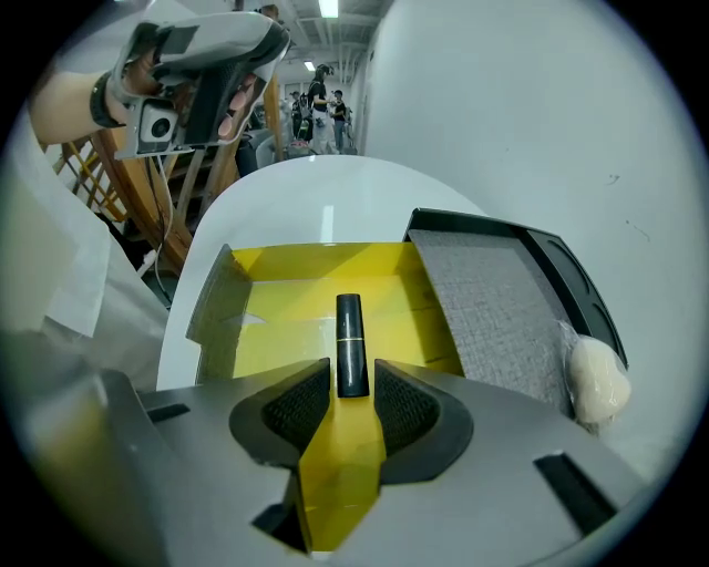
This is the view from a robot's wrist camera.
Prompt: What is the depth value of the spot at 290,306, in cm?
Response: 14.4 centimeters

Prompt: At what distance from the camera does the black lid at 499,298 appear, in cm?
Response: 9.3 centimeters

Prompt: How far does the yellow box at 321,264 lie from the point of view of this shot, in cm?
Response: 14.6 centimeters

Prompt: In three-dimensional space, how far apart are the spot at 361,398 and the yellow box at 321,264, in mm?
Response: 112 millimeters

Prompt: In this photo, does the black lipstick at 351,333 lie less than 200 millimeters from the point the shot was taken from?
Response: yep

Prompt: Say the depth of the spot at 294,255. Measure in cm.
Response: 13.4 centimeters

